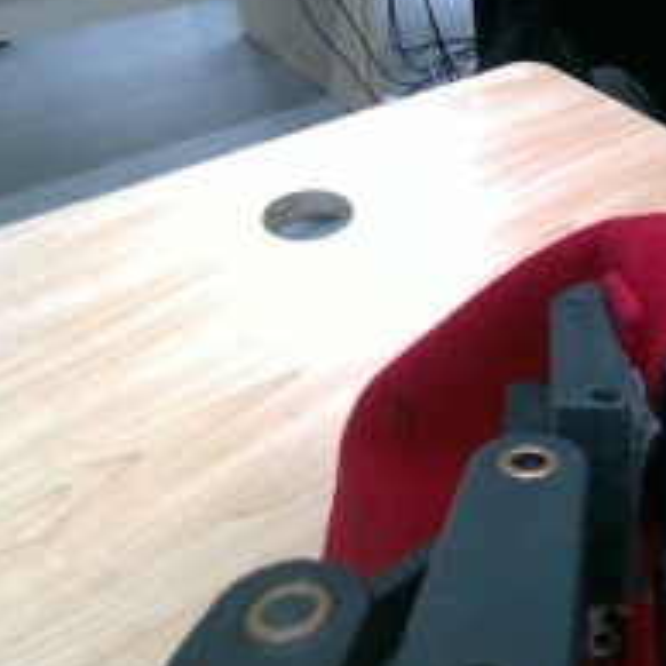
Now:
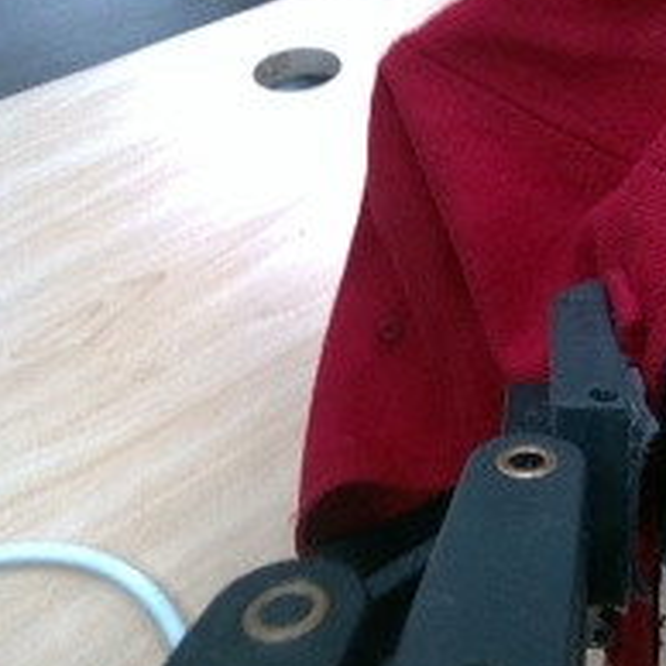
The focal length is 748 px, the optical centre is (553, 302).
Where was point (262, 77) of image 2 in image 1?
[271, 218]
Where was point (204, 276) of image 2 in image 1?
[182, 460]
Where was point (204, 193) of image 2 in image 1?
[194, 357]
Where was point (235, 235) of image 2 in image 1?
[221, 411]
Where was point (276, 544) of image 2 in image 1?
out of view
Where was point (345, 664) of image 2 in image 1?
on the gripper
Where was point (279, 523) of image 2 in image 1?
out of view
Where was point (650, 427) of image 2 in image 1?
on the gripper
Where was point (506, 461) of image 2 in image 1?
on the gripper
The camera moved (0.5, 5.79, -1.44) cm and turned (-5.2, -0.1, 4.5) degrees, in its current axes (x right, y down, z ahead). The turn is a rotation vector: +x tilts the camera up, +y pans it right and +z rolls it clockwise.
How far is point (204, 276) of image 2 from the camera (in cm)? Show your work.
Match in image 1: (182, 460)
Lens distortion: small
Corrected for the turn = (182, 460) rotated by (5.2, 0.1, -4.5) degrees = (200, 418)
Shift in y = 418 - 276 = 142 px
Pixels from centre = 418 - 302 = 116 px
Depth = (focal length * move down - pixels from centre * move ahead) / shift = (748 * 5.79 - 116 * (-1.44)) / 142 = (4330.92 - (-167.04)) / 142 = 4497.96 / 142 = 31.7 cm
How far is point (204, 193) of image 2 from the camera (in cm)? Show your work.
Match in image 1: (194, 357)
Lens distortion: small
Corrected for the turn = (194, 357) rotated by (5.2, 0.1, -4.5) degrees = (200, 317)
Shift in y = 317 - 193 = 124 px
Pixels from centre = 317 - 302 = 15 px
Depth = (focal length * move down - pixels from centre * move ahead) / shift = (748 * 5.79 - 15 * (-1.44)) / 124 = (4330.92 - (-21.6)) / 124 = 4352.52 / 124 = 35.1 cm
